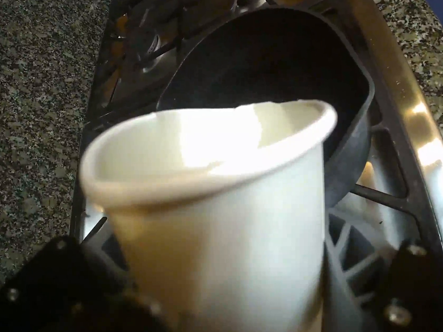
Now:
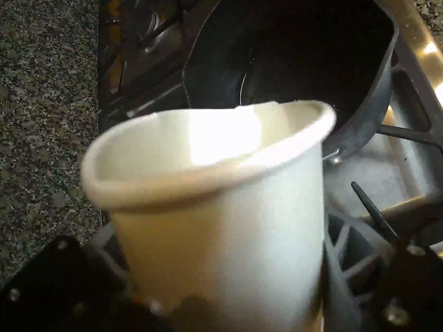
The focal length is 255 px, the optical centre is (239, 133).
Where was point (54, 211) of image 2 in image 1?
[22, 216]
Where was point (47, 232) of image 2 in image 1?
[12, 236]
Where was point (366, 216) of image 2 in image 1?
hidden
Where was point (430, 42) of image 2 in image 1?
[420, 103]
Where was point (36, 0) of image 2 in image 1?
[46, 4]
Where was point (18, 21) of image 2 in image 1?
[24, 21]
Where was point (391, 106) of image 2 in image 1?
[372, 165]
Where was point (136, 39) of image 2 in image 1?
[135, 58]
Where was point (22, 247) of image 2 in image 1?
out of view
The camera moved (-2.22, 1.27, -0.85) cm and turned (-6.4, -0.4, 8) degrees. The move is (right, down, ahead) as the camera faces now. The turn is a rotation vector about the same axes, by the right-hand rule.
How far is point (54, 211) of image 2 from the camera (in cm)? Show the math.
In image 1: (22, 216)
Lens distortion: too large to triangulate
Depth by eye ≈ 39.1 cm
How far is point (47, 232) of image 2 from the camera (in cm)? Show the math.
In image 1: (12, 236)
Lens distortion: too large to triangulate
Depth by eye ≈ 36.9 cm
